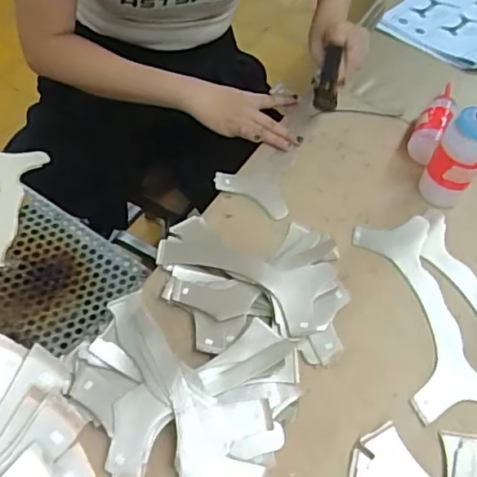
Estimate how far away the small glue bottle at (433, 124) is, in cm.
75.5
